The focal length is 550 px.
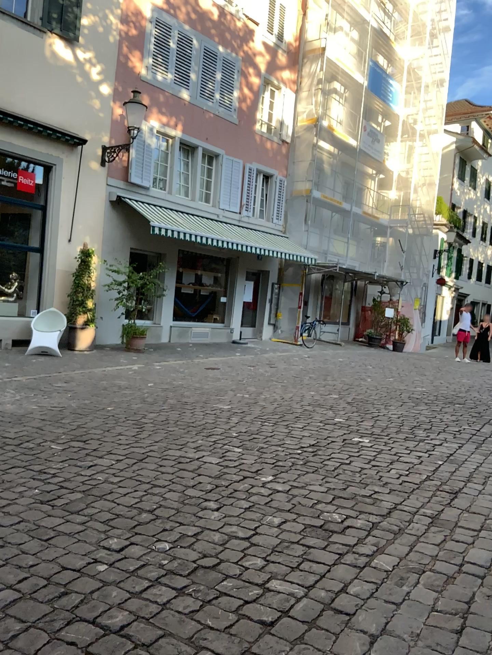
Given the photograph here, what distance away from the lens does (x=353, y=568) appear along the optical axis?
96.7 inches

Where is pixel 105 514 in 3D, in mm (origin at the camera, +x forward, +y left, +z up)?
(2980, 759, -1054)

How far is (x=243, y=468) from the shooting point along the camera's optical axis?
12.5 feet

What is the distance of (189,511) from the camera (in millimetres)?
3045

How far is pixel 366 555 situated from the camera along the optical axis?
258 centimetres

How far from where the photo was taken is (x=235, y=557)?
8.32 feet

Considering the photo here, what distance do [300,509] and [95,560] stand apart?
3.87 ft

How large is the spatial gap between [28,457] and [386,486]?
2514 millimetres

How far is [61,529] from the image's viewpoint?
2.79 m

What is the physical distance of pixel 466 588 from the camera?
2316 mm

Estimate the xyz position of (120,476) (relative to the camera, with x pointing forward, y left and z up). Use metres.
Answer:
(3.59, 0.82, -1.02)

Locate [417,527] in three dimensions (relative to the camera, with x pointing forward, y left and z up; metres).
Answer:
(2.91, -0.92, -1.10)

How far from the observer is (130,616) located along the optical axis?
81.3 inches

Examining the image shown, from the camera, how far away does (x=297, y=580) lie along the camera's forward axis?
234 cm
